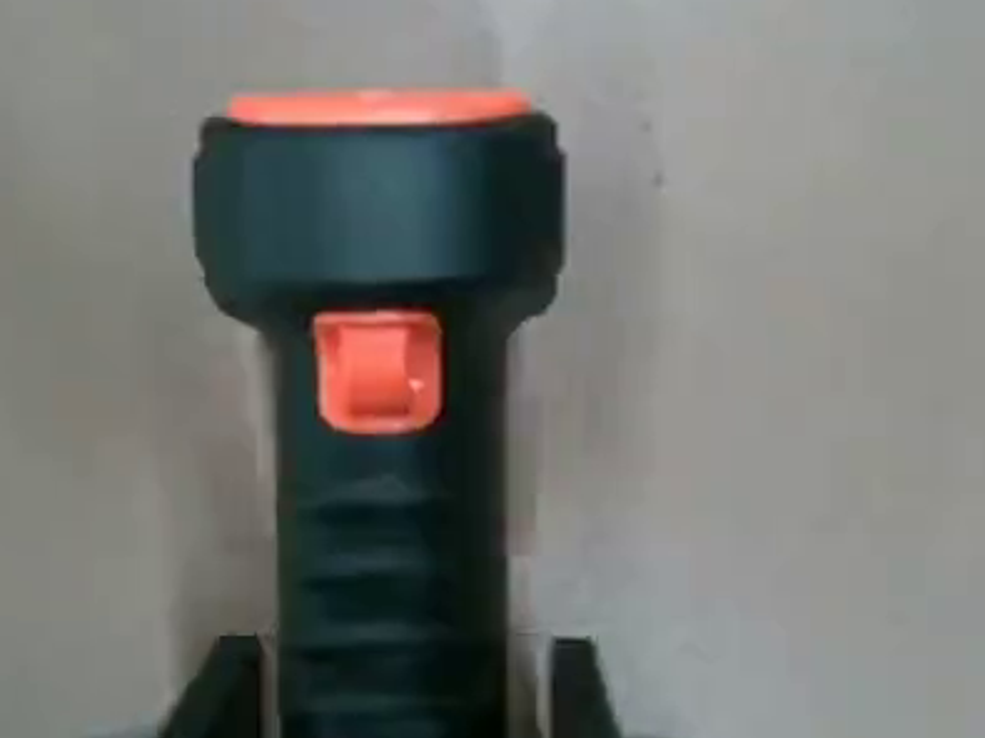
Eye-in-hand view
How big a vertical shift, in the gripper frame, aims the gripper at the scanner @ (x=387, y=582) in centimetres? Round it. Up: 3 centimetres
